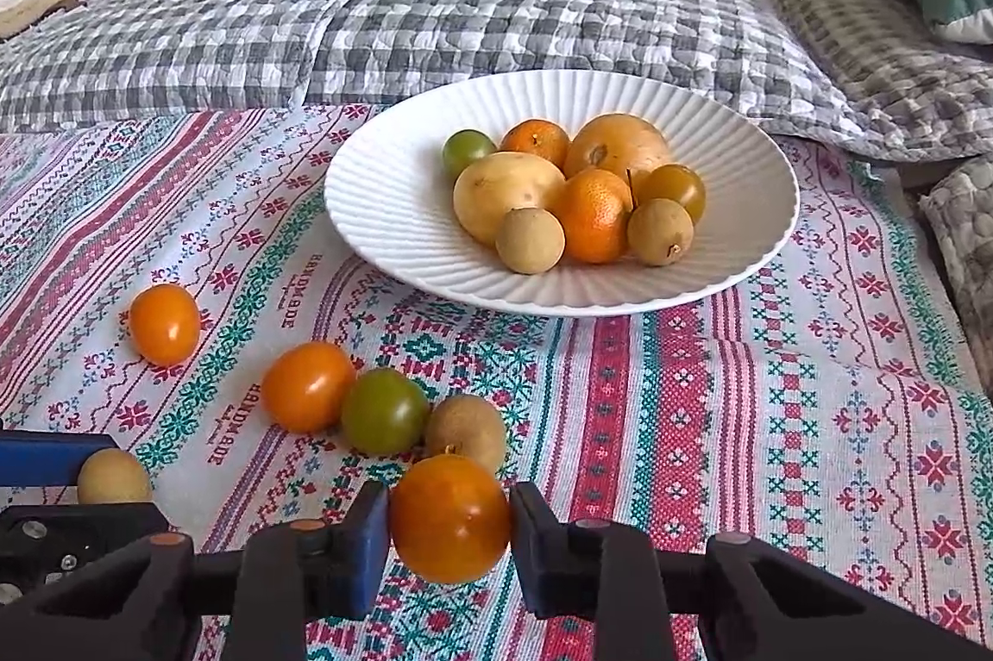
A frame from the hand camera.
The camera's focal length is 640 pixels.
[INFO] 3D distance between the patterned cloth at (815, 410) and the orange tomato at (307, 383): 18.1cm.
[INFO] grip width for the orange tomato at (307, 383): 3.0cm.
